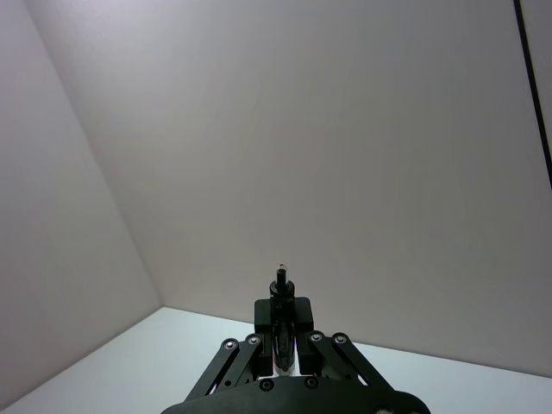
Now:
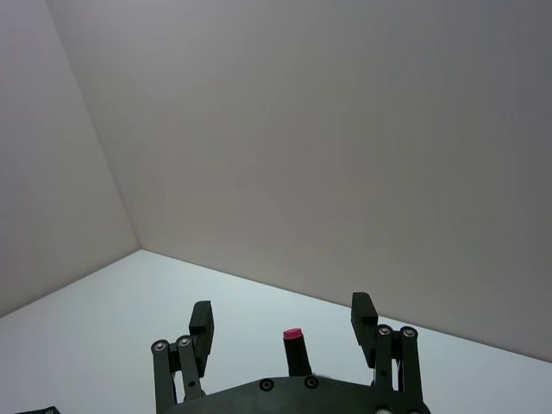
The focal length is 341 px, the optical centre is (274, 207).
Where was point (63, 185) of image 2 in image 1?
[91, 256]
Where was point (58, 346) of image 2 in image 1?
[97, 404]
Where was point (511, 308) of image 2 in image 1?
[480, 324]
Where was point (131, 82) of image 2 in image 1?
[145, 163]
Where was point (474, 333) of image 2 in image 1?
[458, 350]
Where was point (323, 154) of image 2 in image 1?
[310, 210]
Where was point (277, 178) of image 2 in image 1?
[275, 233]
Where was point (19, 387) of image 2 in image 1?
out of view
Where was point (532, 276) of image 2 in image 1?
[489, 295]
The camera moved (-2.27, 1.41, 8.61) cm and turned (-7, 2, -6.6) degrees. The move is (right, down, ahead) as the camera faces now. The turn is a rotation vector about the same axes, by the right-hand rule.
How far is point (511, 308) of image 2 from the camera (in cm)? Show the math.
Match in image 1: (480, 324)
Lens distortion: small
Corrected for the turn = (480, 324) rotated by (7, -2, 6.6) degrees = (445, 298)
Parallax in x = 445 - 511 = -66 px
Pixels from centre = 445 - 274 = 171 px
Depth = (focal length * move right - pixels from centre * move ahead) / parallax = (341 * (-2.27) - 171 * 8.61) / (-66) = (-774.07 - 1472.31) / (-66) = -2246.38 / (-66) = 34.0 cm
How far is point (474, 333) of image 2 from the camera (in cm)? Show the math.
Match in image 1: (458, 350)
Lens distortion: small
Corrected for the turn = (458, 350) rotated by (7, -2, 6.6) degrees = (421, 319)
Parallax in x = 421 - 474 = -53 px
Pixels from centre = 421 - 274 = 147 px
Depth = (focal length * move right - pixels from centre * move ahead) / parallax = (341 * (-2.27) - 147 * 8.61) / (-53) = (-774.07 - 1265.67) / (-53) = -2039.74 / (-53) = 38.5 cm
